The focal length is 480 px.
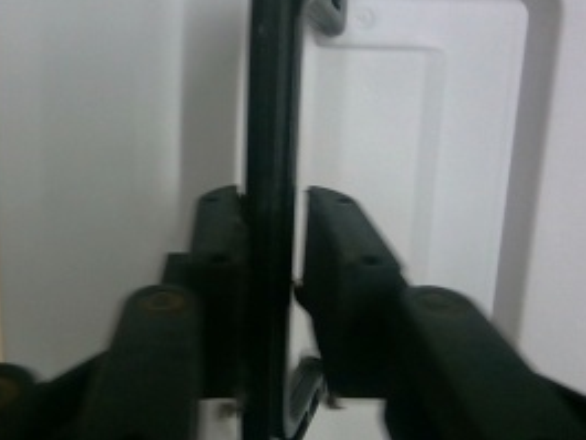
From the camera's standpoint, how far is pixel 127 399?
0.054 meters

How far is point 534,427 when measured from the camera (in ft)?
0.181

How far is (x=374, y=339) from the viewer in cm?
8.3

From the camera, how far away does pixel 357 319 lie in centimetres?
8.2

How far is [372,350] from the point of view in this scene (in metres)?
0.084
